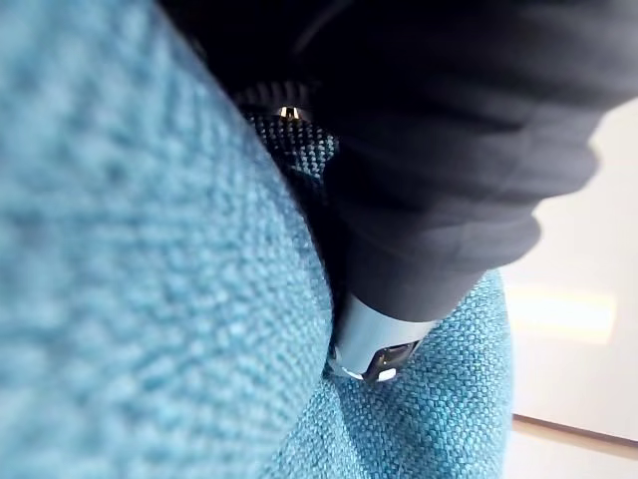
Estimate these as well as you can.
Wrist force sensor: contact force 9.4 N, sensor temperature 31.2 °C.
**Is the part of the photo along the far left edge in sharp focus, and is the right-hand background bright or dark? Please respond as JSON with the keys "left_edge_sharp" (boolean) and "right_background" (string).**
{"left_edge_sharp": false, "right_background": "bright"}

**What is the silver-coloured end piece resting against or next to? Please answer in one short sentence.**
The silver-coloured end piece is next to the blue woven fabric.

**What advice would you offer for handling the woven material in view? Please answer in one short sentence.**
Grip it gently and avoid snagging its threads on any hard edges.

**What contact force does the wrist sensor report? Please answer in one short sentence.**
The wrist sensor reports a contact force of 9.4 N.

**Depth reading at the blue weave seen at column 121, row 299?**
1.7 in

